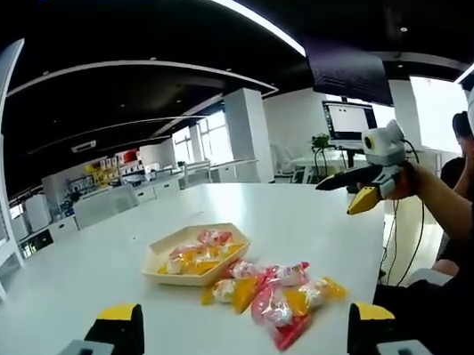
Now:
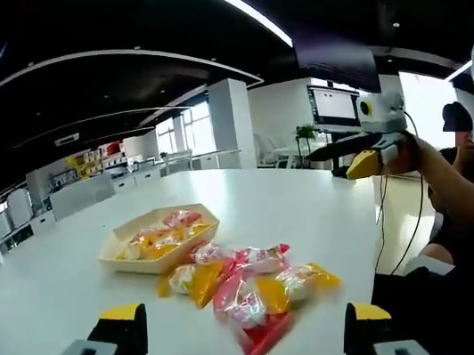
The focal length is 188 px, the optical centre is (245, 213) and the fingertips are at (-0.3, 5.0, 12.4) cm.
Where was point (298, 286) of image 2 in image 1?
[316, 296]
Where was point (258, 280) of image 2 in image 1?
[285, 291]
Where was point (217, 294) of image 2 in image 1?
[254, 301]
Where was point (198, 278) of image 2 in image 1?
[238, 290]
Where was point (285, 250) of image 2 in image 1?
[306, 267]
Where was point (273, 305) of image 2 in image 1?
[296, 310]
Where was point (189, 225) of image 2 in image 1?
[223, 244]
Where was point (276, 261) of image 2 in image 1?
[299, 276]
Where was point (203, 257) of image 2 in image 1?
[240, 273]
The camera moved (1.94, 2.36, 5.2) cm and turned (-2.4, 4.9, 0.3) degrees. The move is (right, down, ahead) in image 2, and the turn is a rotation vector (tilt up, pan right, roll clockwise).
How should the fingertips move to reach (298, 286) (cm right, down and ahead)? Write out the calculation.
Same point in image 1: (316, 296)
Lens distortion: too large to triangulate
Depth by eye ≈ 14.9 cm
Right of the camera ≈ 4.6 cm
Down from the camera ≈ 6.3 cm
Offset = (right, down, depth) − fingertips = (4.6, 6.3, 14.9) − (-0.3, 5.0, 12.4) = (4.9, 1.3, 2.5) cm
Between the fingers? no
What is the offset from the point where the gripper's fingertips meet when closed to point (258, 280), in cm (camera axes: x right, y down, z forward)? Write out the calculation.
Same point in image 1: (285, 291)
Lens distortion: too large to triangulate
Depth by eye ≈ 17.7 cm
Right of the camera ≈ 1.3 cm
Down from the camera ≈ 6.6 cm
Offset = (right, down, depth) − fingertips = (1.3, 6.6, 17.7) − (-0.3, 5.0, 12.4) = (1.6, 1.6, 5.3) cm
Between the fingers? no
